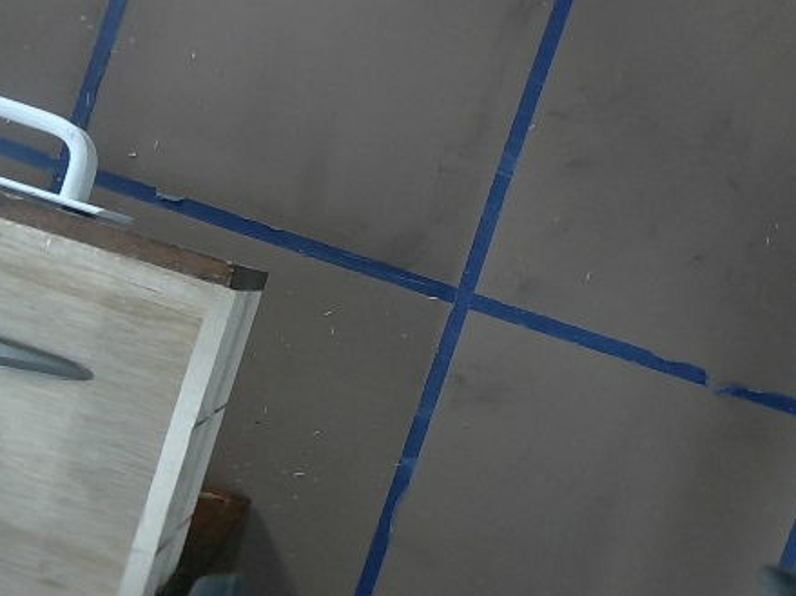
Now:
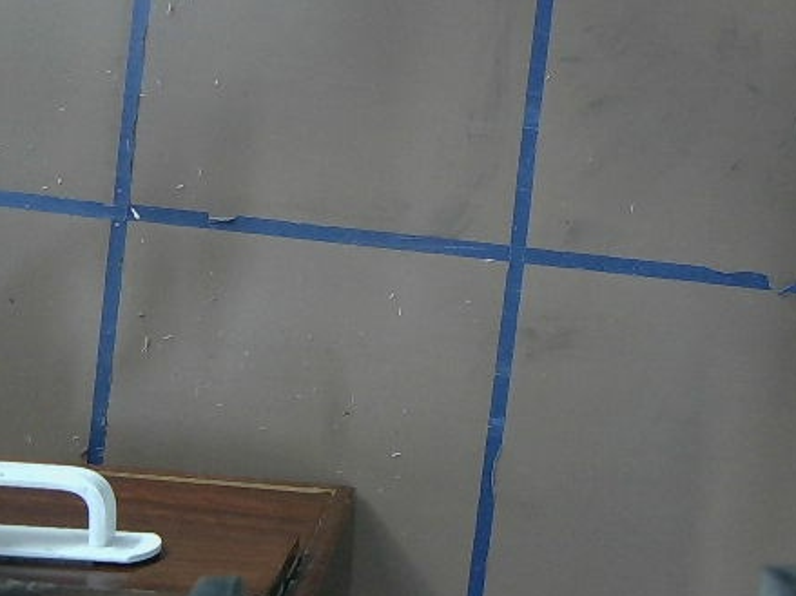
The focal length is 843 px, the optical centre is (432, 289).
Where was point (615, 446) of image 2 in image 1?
[520, 510]
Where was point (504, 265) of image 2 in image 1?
[448, 306]
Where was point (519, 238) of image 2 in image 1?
[469, 282]
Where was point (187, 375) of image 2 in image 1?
hidden
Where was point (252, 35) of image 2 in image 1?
[241, 16]
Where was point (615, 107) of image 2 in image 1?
[593, 172]
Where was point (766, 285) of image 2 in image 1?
[703, 380]
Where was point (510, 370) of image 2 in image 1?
[432, 413]
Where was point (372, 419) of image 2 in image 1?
[282, 433]
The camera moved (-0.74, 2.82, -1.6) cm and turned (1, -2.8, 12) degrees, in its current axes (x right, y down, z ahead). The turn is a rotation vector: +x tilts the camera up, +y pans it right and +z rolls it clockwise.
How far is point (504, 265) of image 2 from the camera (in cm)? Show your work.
Match in image 1: (448, 306)
Lens distortion: small
Corrected for the turn = (448, 306) rotated by (-1, 2.8, -12) degrees = (494, 313)
Shift in y = 313 − 265 = 48 px
Pixels from centre = 313 − 289 = 24 px
Depth = (focal length × move down − pixels from centre × move ahead) ÷ shift = (843 × 2.82 − 24 × (-1.6)) ÷ 48 = (2377.26 − (-38.4)) ÷ 48 = 2415.66 ÷ 48 = 50.3 cm
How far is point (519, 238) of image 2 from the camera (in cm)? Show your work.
Match in image 1: (469, 282)
Lens distortion: small
Corrected for the turn = (469, 282) rotated by (-1, 2.8, -12) degrees = (509, 285)
Shift in y = 285 − 238 = 47 px
Pixels from centre = 285 − 289 = -4 px
Depth = (focal length × move down − pixels from centre × move ahead) ÷ shift = (843 × 2.82 − (-4) × (-1.6)) ÷ 47 = (2377.26 − 6.4) ÷ 47 = 2370.86 ÷ 47 = 50.4 cm
